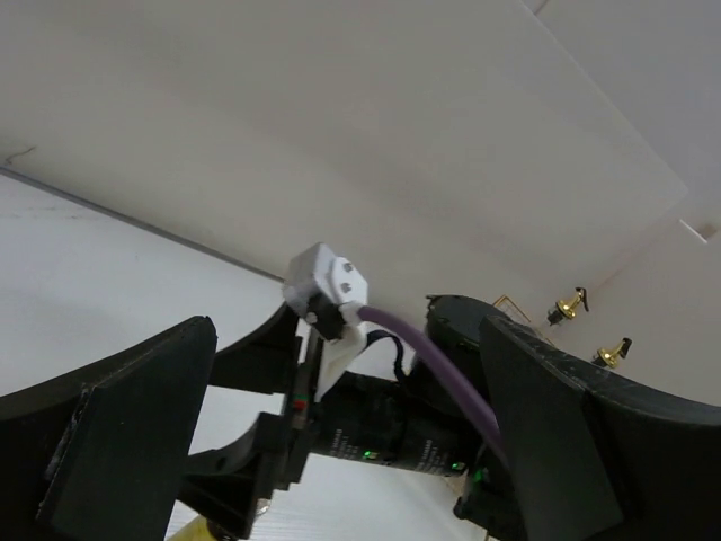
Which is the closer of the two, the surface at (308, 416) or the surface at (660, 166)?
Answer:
surface at (308, 416)
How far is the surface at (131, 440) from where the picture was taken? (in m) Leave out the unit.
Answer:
0.097
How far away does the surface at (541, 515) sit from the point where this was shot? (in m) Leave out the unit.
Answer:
0.100
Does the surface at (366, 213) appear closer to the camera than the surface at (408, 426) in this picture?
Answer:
No.
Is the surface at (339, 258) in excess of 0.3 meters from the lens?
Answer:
No.
